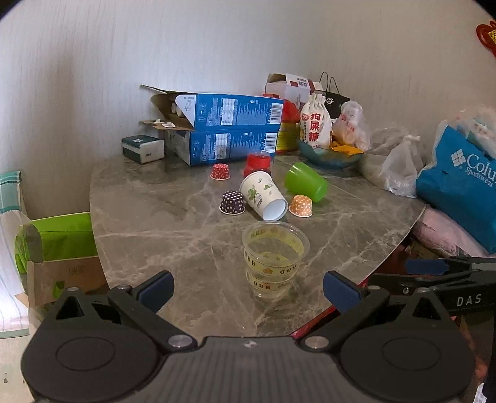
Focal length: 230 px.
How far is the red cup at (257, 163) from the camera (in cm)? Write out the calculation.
True size ≈ 6.0 cm
Edge pixels: (246, 165), (271, 162)
Size in the image = sqrt((271 - 246)^2 + (165 - 162)^2) = 25 px
Depth = focal length * true size / size in the image = 230 * 6.0 / 25 = 55.2 cm
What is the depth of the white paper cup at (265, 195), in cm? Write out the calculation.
True size ≈ 5.9 cm
Edge pixels: (250, 206), (277, 188)
Size in the image = sqrt((277 - 250)^2 + (206 - 188)^2) = 32 px
Depth = focal length * true size / size in the image = 230 * 5.9 / 32 = 42.4 cm
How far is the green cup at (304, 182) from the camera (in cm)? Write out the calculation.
True size ≈ 9.8 cm
Edge pixels: (288, 171), (324, 196)
Size in the image = sqrt((324 - 288)^2 + (196 - 171)^2) = 44 px
Depth = focal length * true size / size in the image = 230 * 9.8 / 44 = 51.2 cm
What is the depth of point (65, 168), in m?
0.587
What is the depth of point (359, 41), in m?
0.815
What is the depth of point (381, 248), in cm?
38.1
